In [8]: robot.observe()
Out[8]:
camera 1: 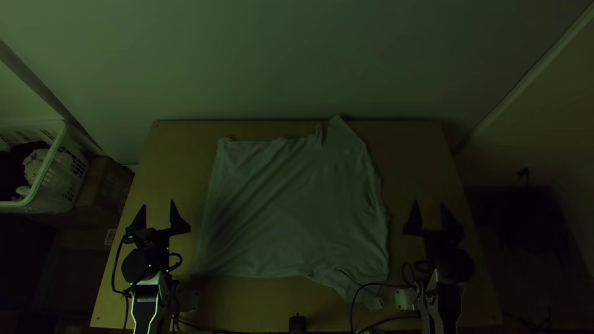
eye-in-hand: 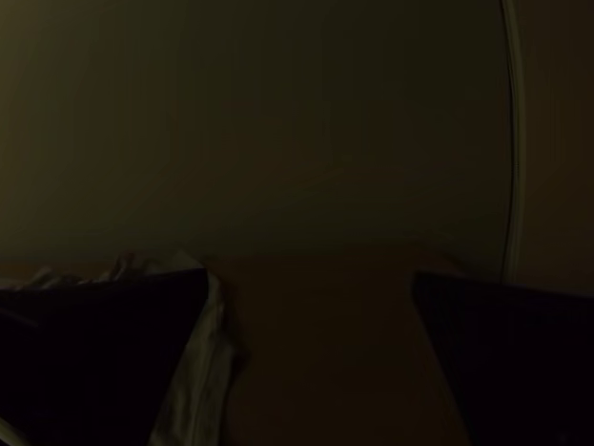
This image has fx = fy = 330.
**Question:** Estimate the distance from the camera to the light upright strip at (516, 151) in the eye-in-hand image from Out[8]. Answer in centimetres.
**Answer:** 60.2

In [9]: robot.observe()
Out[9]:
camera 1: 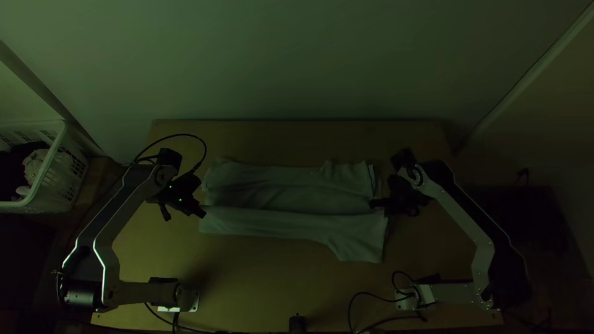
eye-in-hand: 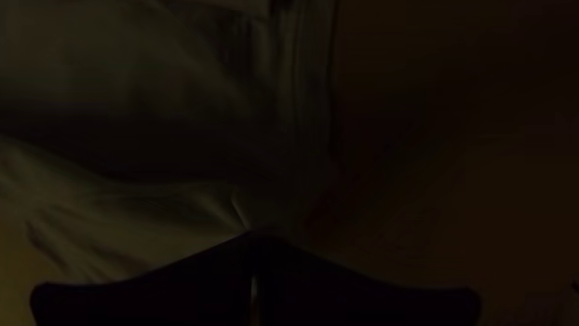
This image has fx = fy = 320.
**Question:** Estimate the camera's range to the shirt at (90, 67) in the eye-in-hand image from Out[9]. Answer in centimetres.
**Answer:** 17.1

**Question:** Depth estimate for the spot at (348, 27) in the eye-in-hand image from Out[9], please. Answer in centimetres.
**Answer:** 17.0

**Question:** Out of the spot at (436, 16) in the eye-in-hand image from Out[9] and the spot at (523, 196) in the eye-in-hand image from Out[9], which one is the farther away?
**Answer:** spot at (523, 196) in the eye-in-hand image from Out[9]

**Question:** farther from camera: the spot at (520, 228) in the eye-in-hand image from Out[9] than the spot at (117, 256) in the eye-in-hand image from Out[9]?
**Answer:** Yes

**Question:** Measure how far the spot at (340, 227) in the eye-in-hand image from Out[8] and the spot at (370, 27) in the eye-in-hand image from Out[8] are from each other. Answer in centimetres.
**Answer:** 38.4

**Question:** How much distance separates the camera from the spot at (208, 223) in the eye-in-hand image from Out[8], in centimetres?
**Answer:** 59.2

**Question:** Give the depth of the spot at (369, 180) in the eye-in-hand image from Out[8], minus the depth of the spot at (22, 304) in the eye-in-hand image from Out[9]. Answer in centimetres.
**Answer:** 36.7

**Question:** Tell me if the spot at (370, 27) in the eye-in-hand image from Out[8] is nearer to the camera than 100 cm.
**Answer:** Yes

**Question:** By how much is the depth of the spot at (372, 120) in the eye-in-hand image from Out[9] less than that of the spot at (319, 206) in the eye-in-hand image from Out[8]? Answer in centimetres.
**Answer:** 41.3

